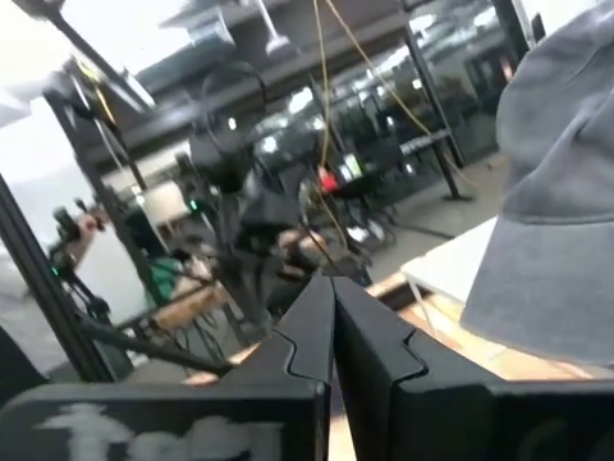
Q: Which is the more faraway one, the point at 354,86 or the point at 526,277?
1: the point at 354,86
2: the point at 526,277
A: 1: the point at 354,86
Q: please estimate depth for the point at 361,112
1: 2.1 meters
2: 4.4 meters
A: 2: 4.4 meters
Q: How far is the point at 448,50 beyond the point at 168,194 as seen from the camera?
1: 1.3 meters
2: 1.8 meters
3: 3.8 meters
4: 2.6 meters
A: 2: 1.8 meters
Q: Okay, the point at 18,133 versus the point at 372,23: which one's closer to the camera?
1: the point at 18,133
2: the point at 372,23
A: 1: the point at 18,133
